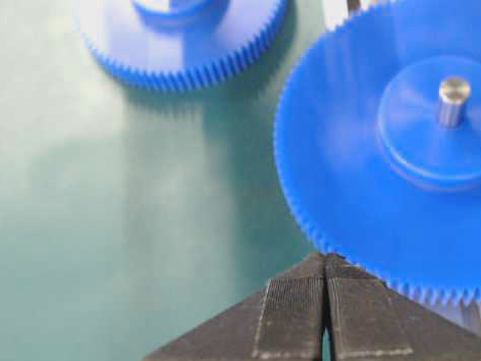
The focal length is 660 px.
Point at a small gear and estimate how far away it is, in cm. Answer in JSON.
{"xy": [158, 45], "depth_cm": 34.8}
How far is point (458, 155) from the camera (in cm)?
27.1
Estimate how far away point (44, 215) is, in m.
0.330
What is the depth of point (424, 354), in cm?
9.4
